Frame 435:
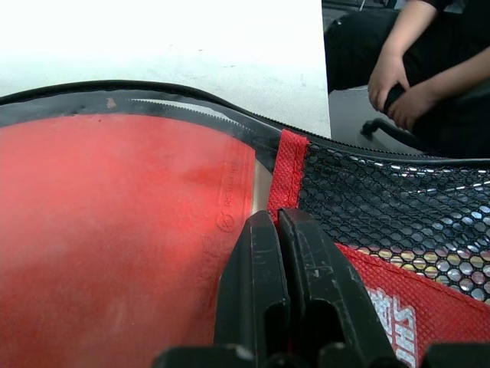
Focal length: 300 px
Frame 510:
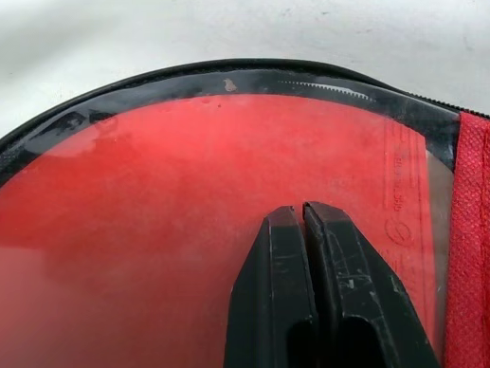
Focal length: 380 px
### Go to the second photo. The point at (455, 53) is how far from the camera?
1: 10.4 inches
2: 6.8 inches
2

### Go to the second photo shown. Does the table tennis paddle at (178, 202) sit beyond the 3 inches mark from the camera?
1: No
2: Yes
2

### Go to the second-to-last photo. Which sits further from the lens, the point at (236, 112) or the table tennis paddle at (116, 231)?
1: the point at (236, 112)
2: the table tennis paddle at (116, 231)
1

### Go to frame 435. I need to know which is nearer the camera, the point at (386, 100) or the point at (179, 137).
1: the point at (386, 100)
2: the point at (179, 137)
2

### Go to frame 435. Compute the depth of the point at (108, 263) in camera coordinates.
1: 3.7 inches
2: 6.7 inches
1

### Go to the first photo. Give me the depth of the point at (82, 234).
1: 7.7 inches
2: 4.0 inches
2

